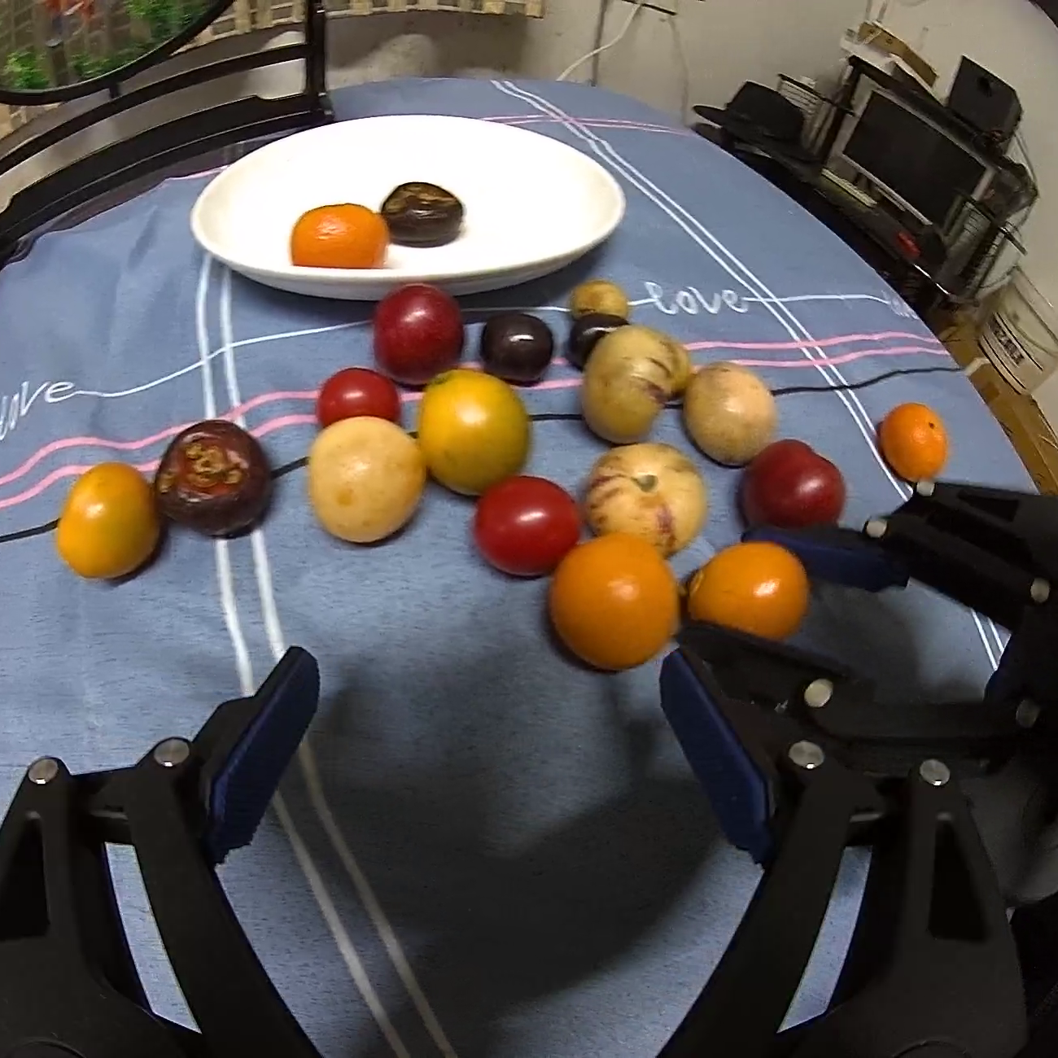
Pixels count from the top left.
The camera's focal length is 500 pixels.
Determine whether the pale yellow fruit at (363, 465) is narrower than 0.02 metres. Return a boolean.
false

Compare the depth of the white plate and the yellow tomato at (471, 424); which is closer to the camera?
the yellow tomato

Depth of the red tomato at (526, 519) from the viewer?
around 0.143 metres

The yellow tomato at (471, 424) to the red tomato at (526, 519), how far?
around 0.034 metres

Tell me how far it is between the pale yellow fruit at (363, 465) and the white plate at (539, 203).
around 0.242 metres

